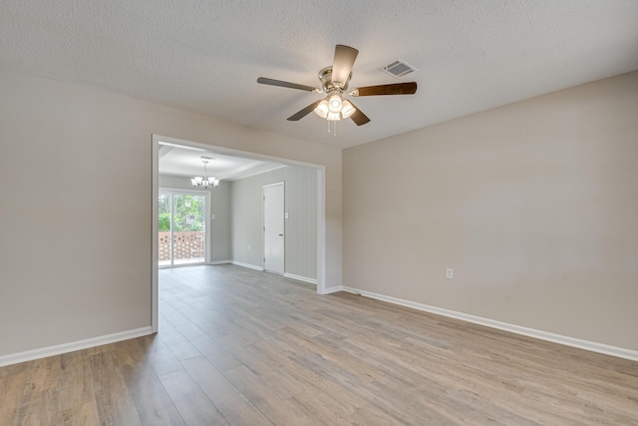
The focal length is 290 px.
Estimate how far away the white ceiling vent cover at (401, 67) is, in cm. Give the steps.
Edges: (382, 69), (415, 70)
Real span ≈ 28.1 cm
Span in pixels = √((415 − 382)² + (70 − 69)²) = 33 px
Depth = focal length × real span / span in pixels = 290 × 28.1 / 33 = 246.9 cm
